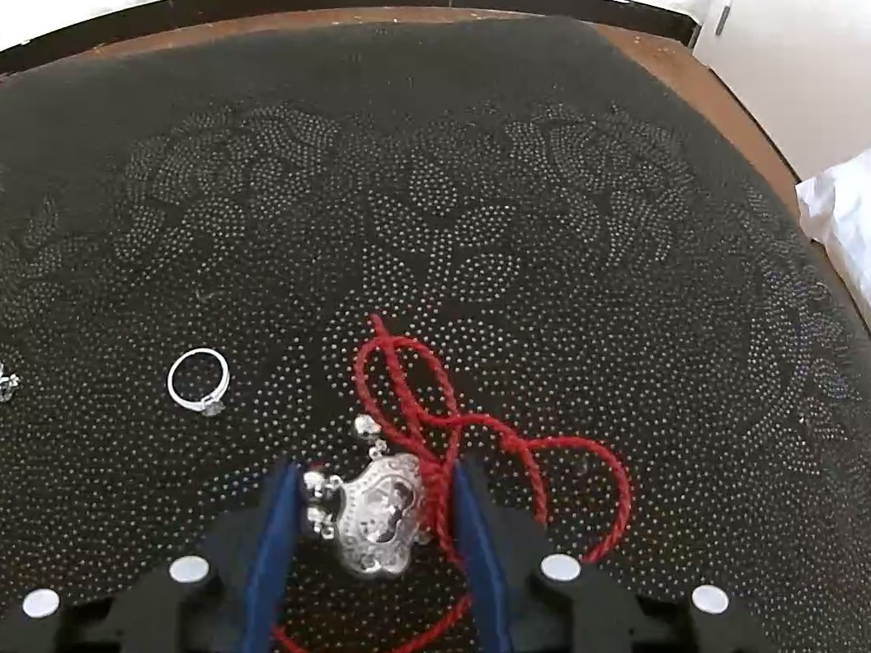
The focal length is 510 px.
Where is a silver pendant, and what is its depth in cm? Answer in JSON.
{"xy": [371, 515], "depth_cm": 11.8}
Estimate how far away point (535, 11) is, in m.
1.17
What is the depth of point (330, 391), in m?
0.14
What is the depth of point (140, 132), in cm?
20.4
